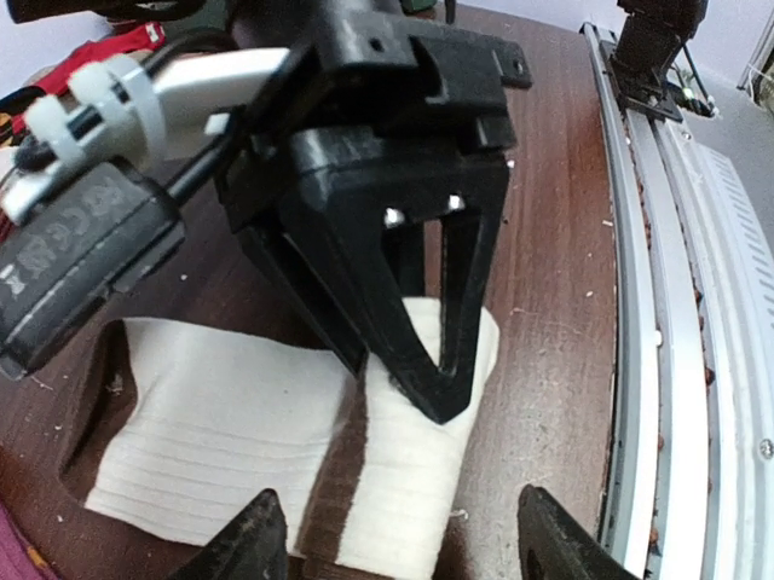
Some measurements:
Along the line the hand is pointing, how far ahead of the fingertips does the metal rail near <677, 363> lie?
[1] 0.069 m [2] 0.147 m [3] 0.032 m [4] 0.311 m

1

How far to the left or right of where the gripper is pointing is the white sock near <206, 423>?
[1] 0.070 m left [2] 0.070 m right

1

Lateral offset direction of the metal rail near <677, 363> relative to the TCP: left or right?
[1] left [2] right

2

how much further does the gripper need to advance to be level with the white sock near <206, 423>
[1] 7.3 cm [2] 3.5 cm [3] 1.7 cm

2

